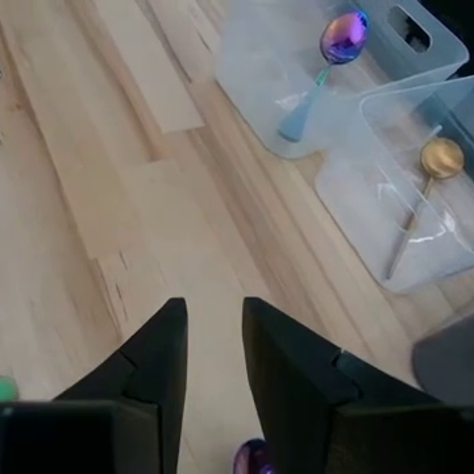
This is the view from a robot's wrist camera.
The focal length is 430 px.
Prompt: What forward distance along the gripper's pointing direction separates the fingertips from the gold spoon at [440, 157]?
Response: about 302 millimetres

